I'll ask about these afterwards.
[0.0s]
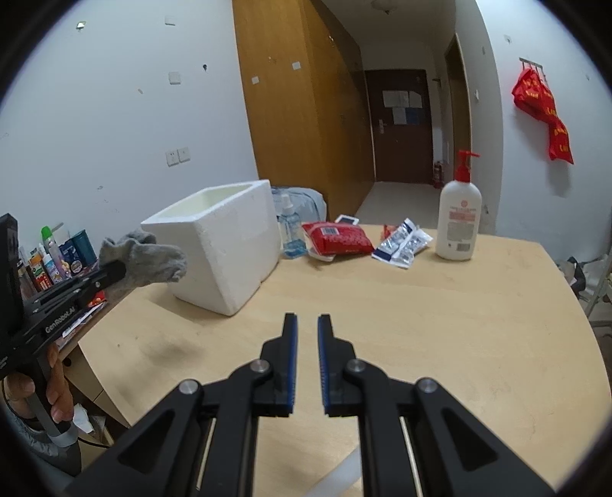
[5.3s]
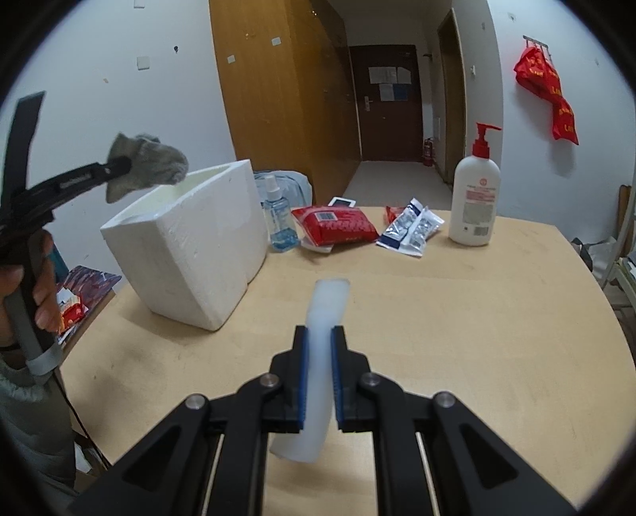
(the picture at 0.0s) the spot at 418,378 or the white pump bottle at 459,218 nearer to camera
spot at 418,378
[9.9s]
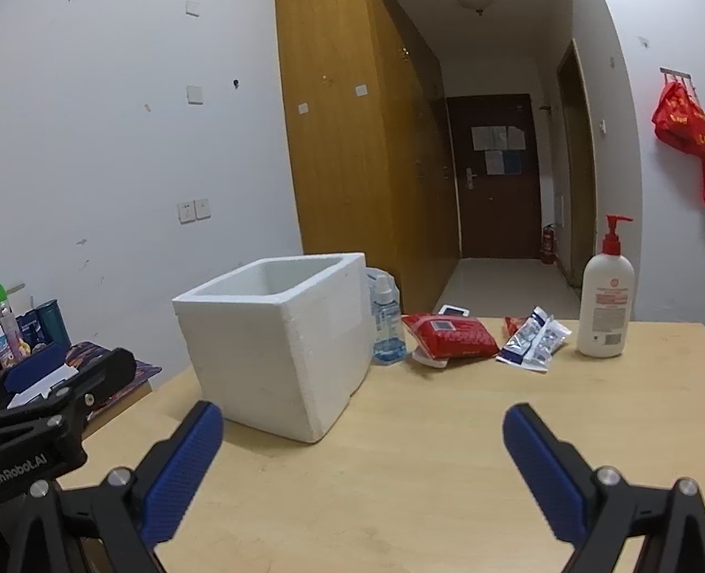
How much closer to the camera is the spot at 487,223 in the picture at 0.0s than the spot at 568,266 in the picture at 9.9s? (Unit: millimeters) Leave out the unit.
1360
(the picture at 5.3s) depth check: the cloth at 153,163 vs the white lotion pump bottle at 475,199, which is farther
white lotion pump bottle
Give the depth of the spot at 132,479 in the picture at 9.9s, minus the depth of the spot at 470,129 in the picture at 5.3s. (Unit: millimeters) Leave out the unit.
-1450
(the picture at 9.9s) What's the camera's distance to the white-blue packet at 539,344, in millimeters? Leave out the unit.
412
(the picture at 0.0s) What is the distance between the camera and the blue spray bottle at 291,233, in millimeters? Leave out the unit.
449
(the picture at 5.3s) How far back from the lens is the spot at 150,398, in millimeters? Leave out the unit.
202
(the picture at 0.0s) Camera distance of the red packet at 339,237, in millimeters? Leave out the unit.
412
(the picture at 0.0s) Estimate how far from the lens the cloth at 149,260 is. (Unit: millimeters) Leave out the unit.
193
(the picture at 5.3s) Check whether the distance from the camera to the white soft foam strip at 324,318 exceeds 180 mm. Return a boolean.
False
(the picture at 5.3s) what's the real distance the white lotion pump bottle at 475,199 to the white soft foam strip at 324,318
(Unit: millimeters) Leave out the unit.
317
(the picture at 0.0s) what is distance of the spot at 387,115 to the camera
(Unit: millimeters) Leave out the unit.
3185
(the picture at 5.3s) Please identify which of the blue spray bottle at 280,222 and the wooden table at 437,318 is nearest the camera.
wooden table
